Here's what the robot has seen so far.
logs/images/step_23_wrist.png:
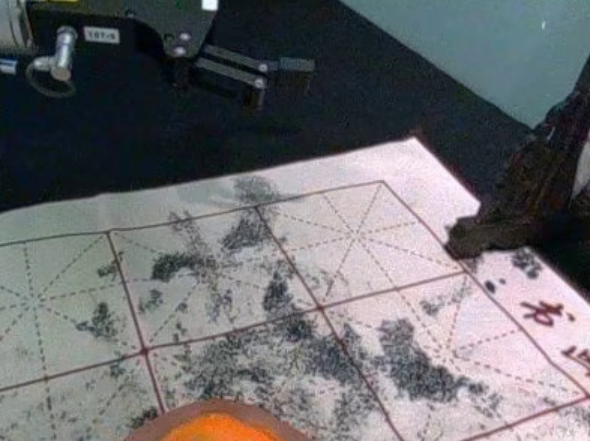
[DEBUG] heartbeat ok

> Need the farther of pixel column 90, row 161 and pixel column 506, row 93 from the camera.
pixel column 506, row 93
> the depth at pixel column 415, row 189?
roughly 427 mm
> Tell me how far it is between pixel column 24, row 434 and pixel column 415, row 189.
roughly 296 mm
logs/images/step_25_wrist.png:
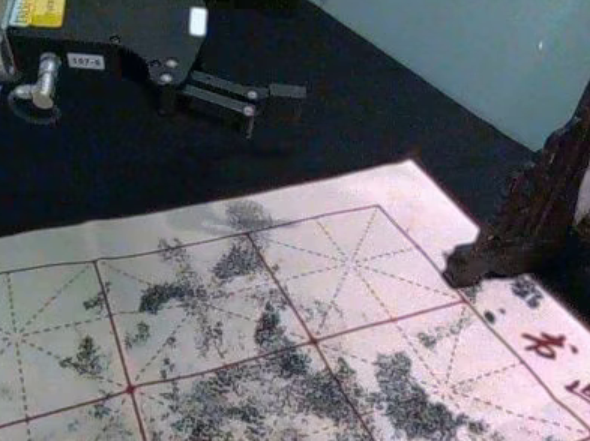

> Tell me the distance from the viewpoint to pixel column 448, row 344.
roughly 321 mm
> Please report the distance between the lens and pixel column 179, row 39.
roughly 297 mm
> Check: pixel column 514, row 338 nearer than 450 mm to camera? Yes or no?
yes
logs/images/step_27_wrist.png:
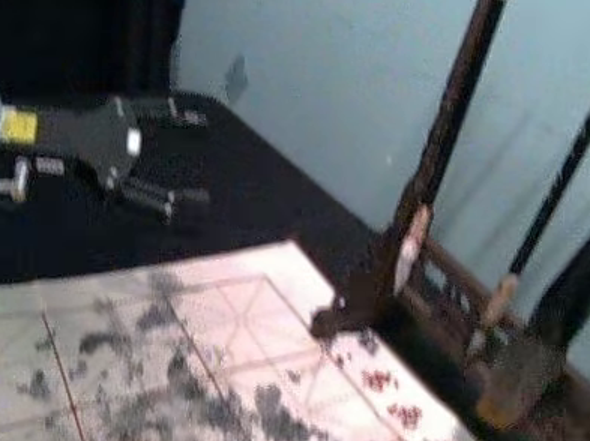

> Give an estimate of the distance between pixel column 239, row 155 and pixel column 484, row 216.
roughly 329 mm
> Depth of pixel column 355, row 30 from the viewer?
roughly 649 mm
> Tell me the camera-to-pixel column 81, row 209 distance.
roughly 572 mm
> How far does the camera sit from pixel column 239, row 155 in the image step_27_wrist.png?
roughly 750 mm
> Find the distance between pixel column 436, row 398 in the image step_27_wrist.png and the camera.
roughly 440 mm
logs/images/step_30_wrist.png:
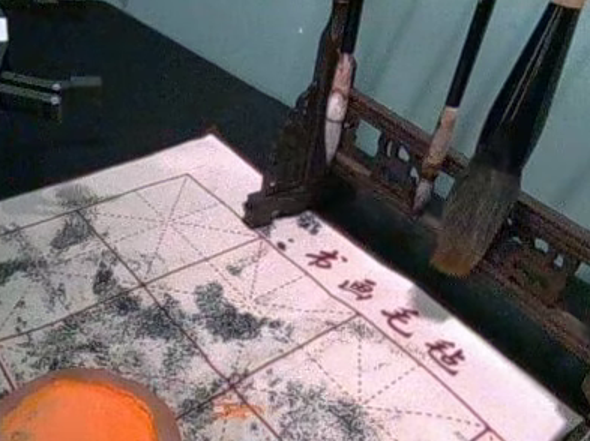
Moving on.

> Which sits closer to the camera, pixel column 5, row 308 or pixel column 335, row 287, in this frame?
pixel column 5, row 308
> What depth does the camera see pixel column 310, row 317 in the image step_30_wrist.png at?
roughly 369 mm
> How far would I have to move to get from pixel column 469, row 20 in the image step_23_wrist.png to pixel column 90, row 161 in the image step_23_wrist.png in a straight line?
roughly 358 mm
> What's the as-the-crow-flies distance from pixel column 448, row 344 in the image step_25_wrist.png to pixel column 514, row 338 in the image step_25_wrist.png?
roughly 38 mm
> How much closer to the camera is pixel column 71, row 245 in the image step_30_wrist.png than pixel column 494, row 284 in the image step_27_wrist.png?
127 mm
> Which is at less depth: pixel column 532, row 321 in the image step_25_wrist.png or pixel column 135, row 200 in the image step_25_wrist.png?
pixel column 532, row 321 in the image step_25_wrist.png
